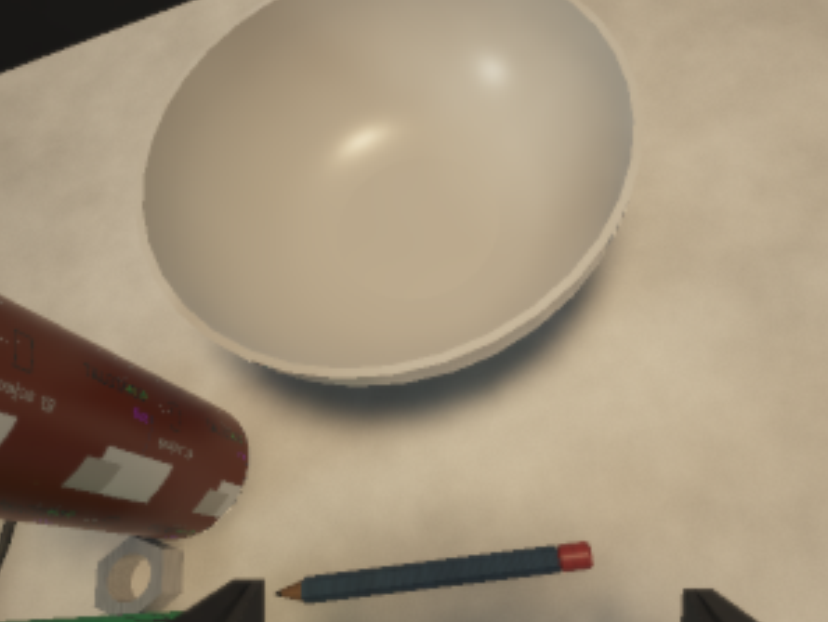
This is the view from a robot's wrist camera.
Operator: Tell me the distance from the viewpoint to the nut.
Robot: Depth: 0.24 meters.
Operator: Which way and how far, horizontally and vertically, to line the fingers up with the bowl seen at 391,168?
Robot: Translate 0.04 meters to the left and 0.10 meters up.
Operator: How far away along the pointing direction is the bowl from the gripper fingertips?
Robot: About 0.19 meters, forward only.
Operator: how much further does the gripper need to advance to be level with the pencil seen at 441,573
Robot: 0.09 meters along the approach axis.
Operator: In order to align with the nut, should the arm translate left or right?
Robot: Hmm, left.
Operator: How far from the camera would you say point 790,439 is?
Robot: It's about 0.23 meters away.
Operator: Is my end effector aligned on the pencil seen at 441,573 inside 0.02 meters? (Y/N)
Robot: N.
